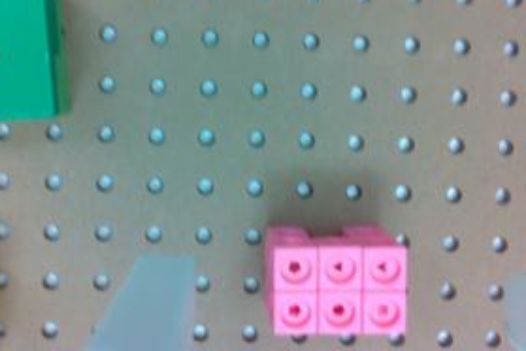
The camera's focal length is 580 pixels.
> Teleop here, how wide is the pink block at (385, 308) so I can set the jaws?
0.7in
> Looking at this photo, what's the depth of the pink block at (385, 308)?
10.3in
